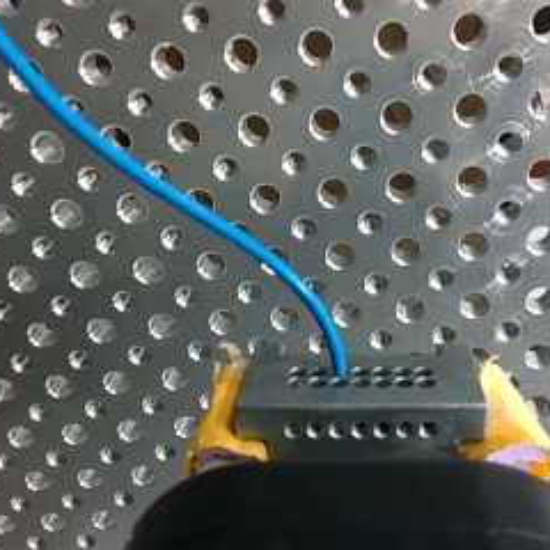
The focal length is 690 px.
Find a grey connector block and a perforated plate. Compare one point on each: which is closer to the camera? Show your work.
Grey connector block: pixel (397, 411), depth ~ 11.0 cm
Perforated plate: pixel (530, 170), depth ~ 20.0 cm
Depths: 11.0 < 20.0
Answer: grey connector block
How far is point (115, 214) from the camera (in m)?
0.207
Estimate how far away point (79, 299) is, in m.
0.220
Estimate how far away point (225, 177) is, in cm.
20.2
